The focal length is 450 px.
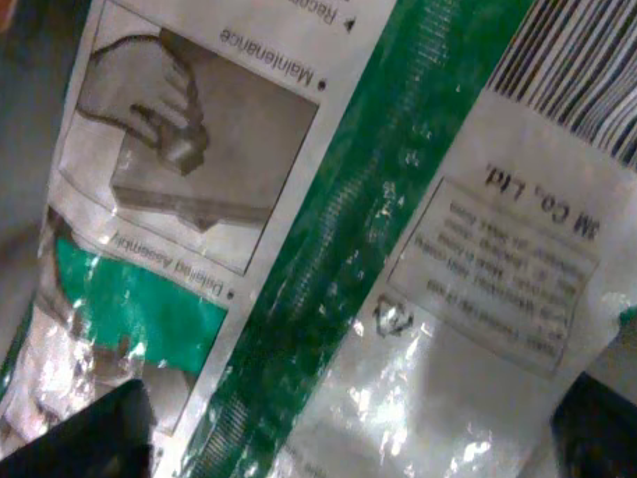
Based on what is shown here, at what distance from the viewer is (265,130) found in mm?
85

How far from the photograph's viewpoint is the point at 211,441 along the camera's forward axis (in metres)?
0.102

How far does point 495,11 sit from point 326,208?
4.3cm

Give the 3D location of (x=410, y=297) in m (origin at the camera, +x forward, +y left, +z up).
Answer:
(0.081, -0.017, -0.011)

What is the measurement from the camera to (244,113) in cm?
8.6

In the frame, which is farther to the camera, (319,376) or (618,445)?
(319,376)

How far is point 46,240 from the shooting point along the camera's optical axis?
103 mm

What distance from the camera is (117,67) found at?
0.093 metres

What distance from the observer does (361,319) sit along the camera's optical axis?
0.277ft

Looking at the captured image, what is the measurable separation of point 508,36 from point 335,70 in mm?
29

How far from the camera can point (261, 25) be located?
0.271 ft

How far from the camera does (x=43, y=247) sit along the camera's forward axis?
10.4 centimetres

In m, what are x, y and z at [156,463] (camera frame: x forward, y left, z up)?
(0.107, 0.038, -0.053)

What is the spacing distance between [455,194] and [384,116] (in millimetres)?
19

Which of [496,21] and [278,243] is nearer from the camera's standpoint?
[496,21]

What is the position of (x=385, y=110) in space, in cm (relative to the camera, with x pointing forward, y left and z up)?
(7.9, -1.2, 2.3)

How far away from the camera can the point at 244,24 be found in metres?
0.083

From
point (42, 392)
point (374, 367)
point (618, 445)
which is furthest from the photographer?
point (42, 392)

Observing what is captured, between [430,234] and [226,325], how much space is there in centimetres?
4.8

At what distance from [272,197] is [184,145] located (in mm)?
21

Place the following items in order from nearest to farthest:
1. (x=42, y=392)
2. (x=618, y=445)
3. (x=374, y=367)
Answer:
(x=618, y=445)
(x=374, y=367)
(x=42, y=392)

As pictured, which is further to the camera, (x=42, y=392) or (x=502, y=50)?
(x=42, y=392)
